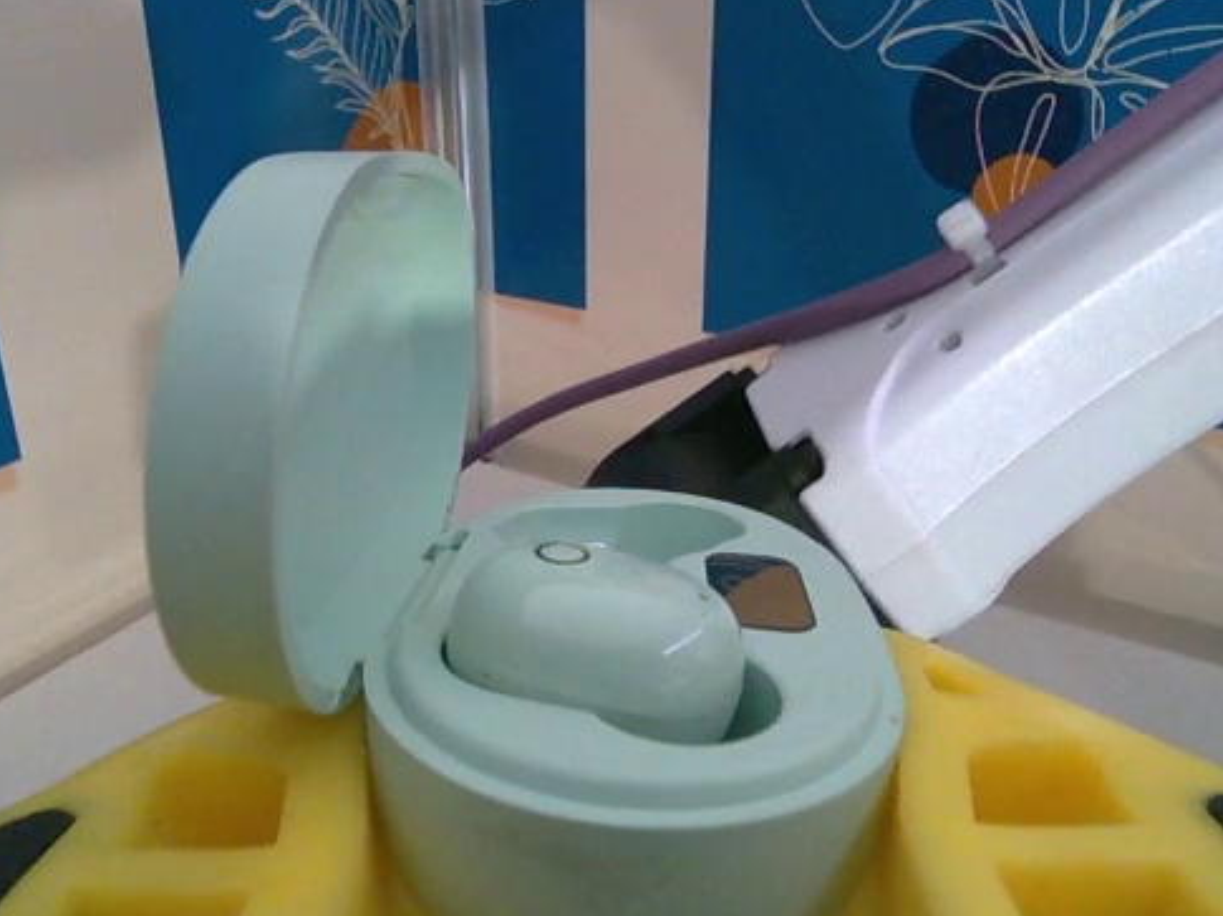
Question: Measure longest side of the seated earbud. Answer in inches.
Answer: 0.8

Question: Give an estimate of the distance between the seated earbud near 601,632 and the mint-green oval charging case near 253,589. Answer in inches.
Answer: 0.9

